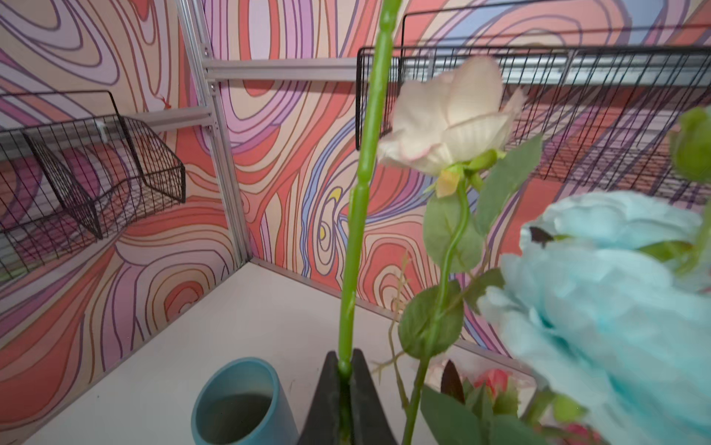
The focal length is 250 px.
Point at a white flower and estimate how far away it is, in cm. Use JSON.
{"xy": [450, 118], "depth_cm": 13.9}
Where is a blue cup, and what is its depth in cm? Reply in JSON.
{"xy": [240, 410], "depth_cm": 24.6}
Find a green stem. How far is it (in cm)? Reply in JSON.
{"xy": [438, 326], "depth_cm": 14.1}
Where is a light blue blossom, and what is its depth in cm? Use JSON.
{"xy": [593, 312], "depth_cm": 7.3}
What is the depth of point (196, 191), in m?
0.601
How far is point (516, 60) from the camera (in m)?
0.294
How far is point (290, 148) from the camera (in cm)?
55.0
